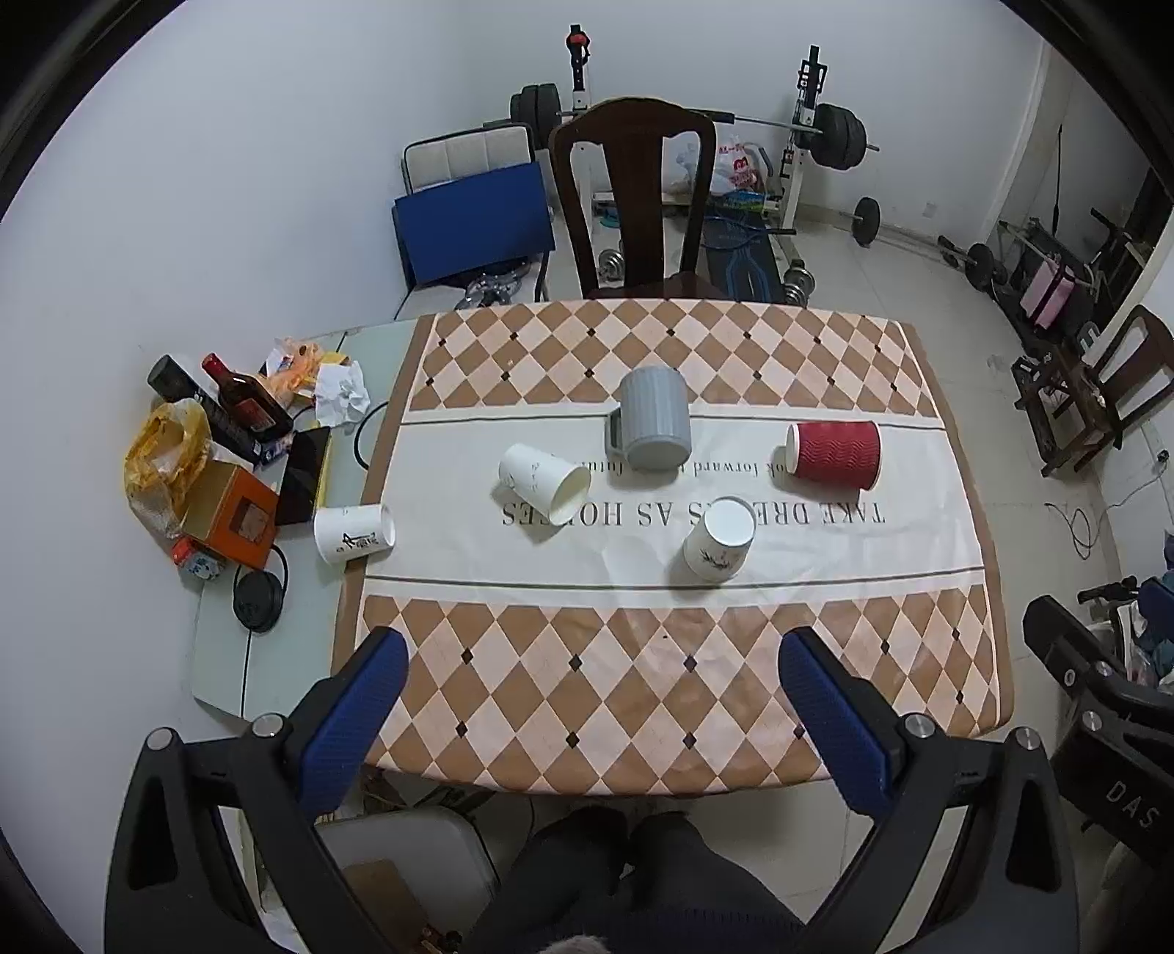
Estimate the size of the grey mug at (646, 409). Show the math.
True size ≈ 12.5 cm
Endpoints: (643, 366), (651, 473)
Size in the image = √((651 − 643)² + (473 − 366)²) = 107 px
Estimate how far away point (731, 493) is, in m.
0.52
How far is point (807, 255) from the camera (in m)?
1.83
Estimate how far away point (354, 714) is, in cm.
8.1
